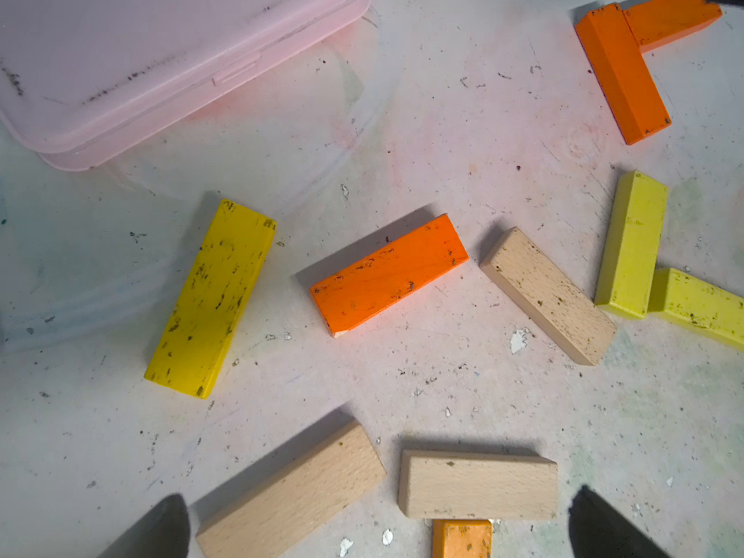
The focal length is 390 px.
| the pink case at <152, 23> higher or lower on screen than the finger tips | higher |
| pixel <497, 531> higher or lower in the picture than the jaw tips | lower |
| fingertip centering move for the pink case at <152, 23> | 11 centimeters to the left; 10 centimeters up |
